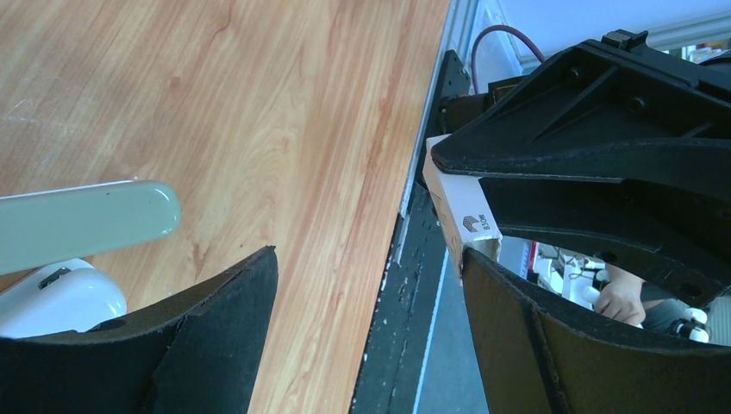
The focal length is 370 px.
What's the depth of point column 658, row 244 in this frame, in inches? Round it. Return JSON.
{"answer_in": 6}

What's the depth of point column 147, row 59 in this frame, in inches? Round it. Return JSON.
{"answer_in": 9}

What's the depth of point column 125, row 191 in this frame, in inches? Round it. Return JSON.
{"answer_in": 6}

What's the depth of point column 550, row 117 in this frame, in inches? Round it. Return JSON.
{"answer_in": 6}

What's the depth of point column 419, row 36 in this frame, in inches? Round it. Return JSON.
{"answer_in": 18}

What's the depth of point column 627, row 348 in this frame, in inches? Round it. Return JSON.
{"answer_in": 2}

